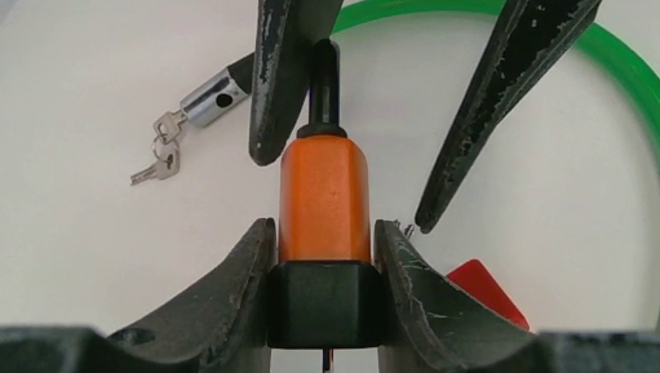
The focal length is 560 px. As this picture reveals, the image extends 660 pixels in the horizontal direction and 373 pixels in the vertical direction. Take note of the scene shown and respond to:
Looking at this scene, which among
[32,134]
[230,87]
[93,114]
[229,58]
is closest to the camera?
[230,87]

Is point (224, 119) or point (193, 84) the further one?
point (193, 84)

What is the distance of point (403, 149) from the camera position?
0.901 ft

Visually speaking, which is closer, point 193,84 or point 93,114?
point 193,84

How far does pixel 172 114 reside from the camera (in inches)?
13.87

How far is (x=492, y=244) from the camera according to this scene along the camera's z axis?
9.14 inches

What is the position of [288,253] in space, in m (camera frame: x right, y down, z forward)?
(-0.008, 0.013, 0.109)

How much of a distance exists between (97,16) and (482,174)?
40.7cm

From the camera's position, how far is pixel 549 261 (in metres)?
0.218

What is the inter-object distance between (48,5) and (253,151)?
541 mm

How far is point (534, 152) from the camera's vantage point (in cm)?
24.1

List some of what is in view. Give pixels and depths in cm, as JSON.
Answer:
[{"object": "shackle", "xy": [326, 87], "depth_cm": 12.4}]

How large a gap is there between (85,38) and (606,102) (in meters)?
0.436

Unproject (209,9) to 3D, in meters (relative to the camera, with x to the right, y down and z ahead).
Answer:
(-0.091, -0.135, 0.417)

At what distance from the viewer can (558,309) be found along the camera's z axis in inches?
8.22

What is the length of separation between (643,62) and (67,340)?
0.248m

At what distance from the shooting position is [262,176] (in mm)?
313

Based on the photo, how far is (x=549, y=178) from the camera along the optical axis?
0.762ft
